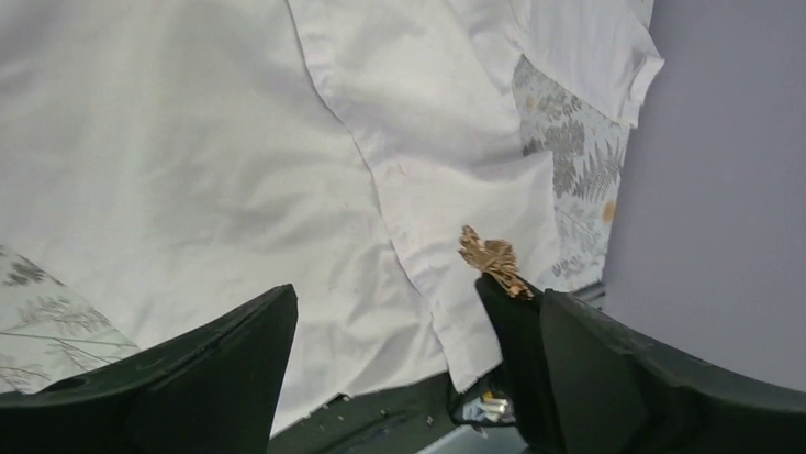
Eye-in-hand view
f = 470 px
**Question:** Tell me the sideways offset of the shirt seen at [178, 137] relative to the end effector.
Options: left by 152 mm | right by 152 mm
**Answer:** left by 152 mm

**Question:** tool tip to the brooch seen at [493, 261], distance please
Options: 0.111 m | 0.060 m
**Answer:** 0.060 m

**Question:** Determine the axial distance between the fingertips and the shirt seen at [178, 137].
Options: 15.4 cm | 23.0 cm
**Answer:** 15.4 cm

